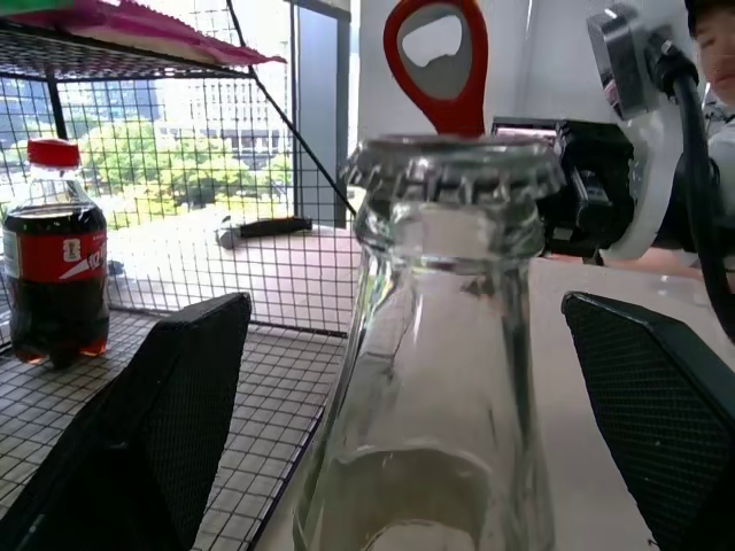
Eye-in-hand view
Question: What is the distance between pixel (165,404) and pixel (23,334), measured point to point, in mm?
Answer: ~328 millimeters

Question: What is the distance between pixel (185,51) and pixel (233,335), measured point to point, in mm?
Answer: ~216 millimeters

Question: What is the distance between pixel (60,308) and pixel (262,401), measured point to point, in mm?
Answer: ~158 millimeters

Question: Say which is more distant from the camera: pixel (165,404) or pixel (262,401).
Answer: The more distant is pixel (262,401).

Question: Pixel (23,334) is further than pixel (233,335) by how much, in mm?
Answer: 220 millimeters farther.

